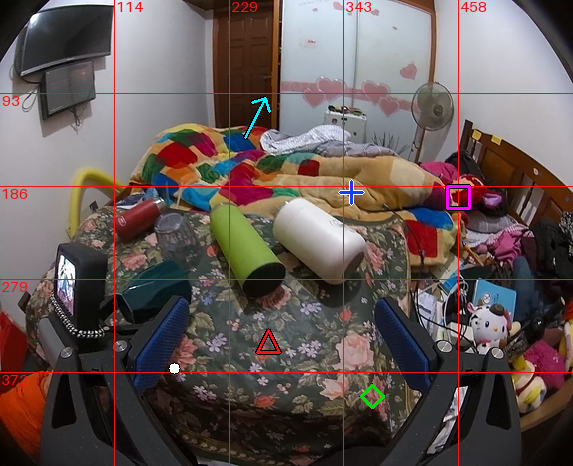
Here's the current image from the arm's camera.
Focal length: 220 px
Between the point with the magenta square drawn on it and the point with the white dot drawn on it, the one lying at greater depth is the point with the magenta square drawn on it.
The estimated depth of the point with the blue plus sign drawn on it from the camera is 25.6 inches.
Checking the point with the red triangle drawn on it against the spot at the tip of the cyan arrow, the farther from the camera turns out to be the spot at the tip of the cyan arrow.
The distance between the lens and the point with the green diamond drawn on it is 7.8 inches.
